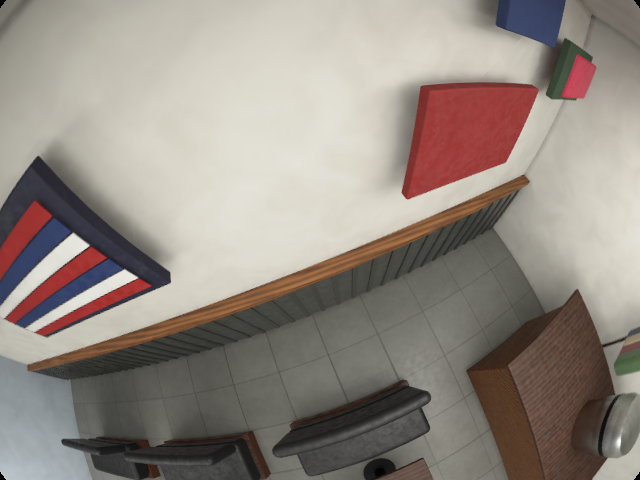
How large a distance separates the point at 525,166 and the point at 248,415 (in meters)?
4.255

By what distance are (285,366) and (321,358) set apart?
421mm

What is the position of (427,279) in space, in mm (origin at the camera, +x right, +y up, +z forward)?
(1333, -490, 2723)

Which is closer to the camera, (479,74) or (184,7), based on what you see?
(184,7)

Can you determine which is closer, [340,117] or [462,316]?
[340,117]

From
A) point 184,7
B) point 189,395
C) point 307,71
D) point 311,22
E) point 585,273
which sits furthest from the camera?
point 189,395

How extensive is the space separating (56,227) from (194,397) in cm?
279.0

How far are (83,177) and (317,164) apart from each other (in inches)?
39.68

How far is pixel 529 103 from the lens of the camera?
31.09 inches

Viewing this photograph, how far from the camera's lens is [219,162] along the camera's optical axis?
82.8 cm

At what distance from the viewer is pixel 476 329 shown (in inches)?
90.72

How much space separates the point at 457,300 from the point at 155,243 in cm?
303.1

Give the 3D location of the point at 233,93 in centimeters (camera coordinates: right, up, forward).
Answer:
(-27.9, 47.2, 63.3)

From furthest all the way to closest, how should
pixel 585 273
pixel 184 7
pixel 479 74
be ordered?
1. pixel 585 273
2. pixel 479 74
3. pixel 184 7

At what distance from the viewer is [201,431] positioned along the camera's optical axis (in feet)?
6.597

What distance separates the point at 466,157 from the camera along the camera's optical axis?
40.02 inches

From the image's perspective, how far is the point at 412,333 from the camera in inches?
95.58

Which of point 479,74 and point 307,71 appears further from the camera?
point 479,74

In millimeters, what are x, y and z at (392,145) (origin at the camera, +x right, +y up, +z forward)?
(361, 470, 1085)

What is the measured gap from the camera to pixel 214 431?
2018mm

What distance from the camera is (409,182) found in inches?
41.21

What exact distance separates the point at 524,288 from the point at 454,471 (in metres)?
2.541

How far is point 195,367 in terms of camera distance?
2457 mm
